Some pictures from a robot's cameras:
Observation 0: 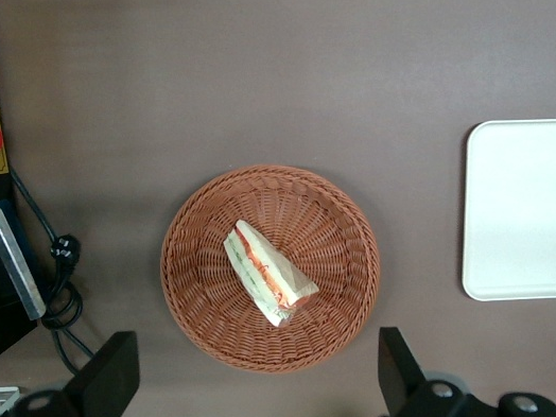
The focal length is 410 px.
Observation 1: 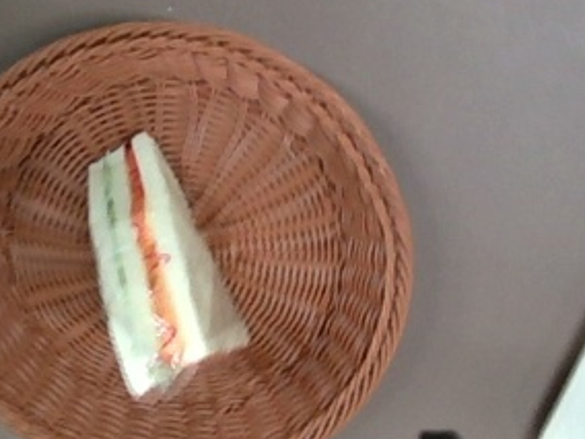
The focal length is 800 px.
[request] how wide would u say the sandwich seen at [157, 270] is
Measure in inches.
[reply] 2.5
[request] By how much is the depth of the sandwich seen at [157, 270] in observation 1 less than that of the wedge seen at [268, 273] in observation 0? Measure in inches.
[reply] 3.0
